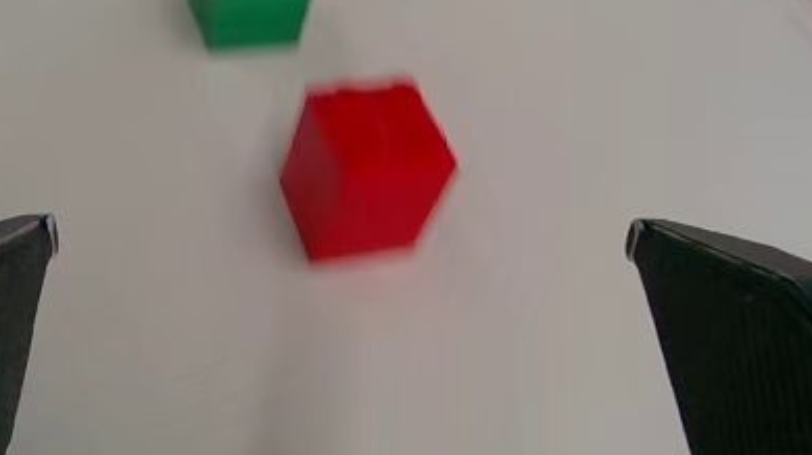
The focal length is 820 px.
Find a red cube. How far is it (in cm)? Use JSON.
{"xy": [372, 163], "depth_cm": 19.3}
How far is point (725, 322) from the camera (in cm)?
8.0
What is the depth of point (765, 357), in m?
0.07
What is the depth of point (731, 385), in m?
0.08
